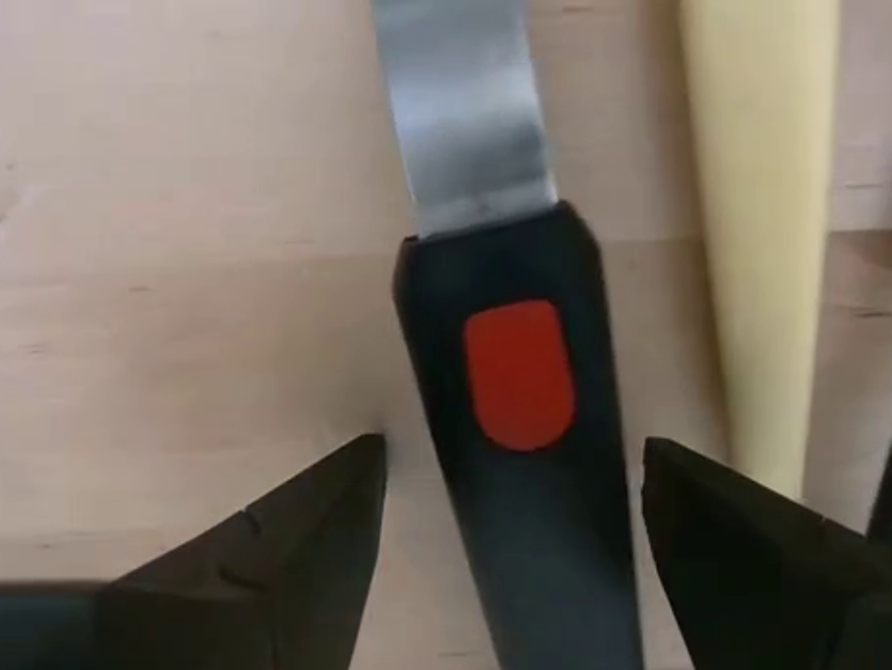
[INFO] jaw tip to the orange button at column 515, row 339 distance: 0.037 m.
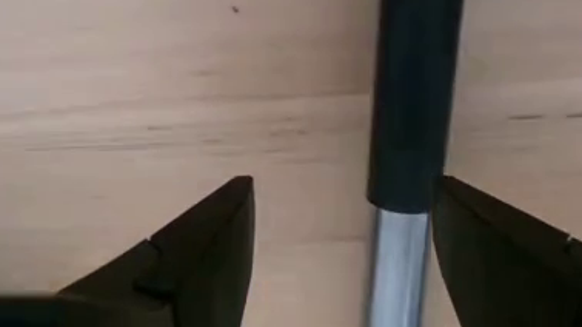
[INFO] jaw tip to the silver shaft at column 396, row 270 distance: 0.051 m.
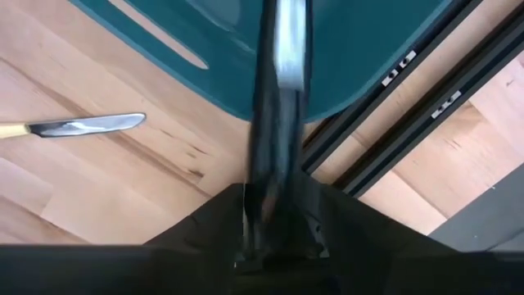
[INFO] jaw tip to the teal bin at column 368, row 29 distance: 0.098 m.
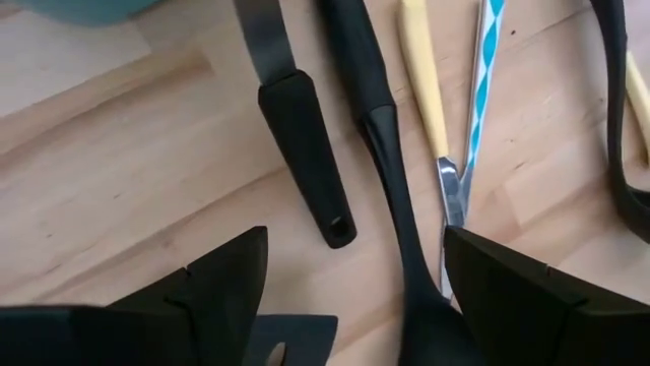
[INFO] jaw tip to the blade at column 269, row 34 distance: 0.093 m.
